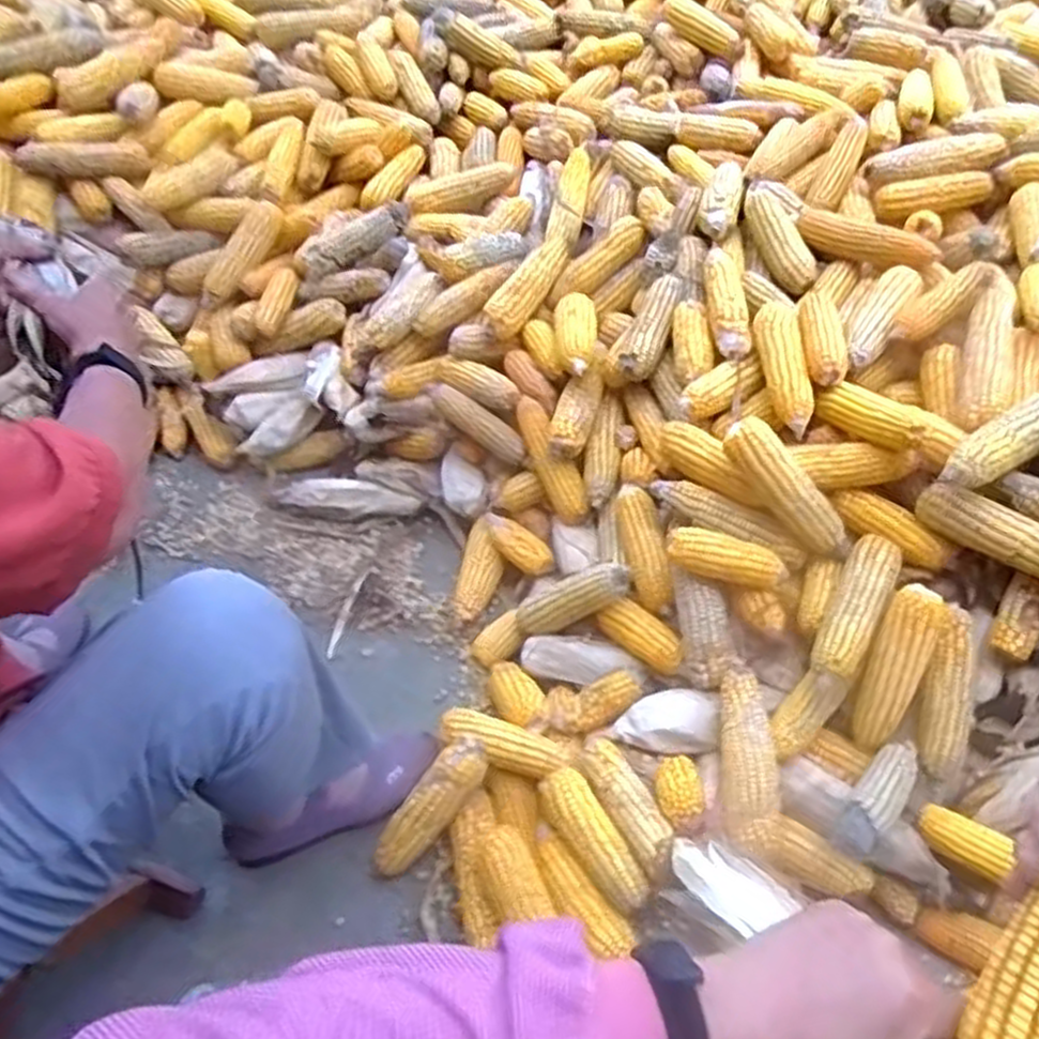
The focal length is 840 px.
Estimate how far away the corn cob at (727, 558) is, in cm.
88.6
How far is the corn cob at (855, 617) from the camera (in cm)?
84.8
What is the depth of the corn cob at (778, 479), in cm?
87.5
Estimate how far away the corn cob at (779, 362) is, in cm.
94.7
